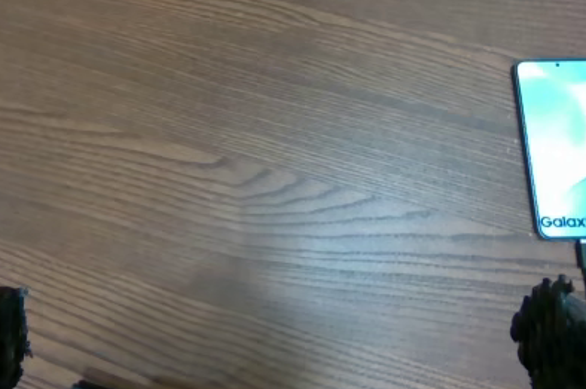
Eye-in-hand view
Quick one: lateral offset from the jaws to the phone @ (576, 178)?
Right: 10.5 inches
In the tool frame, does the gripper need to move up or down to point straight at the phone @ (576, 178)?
Down
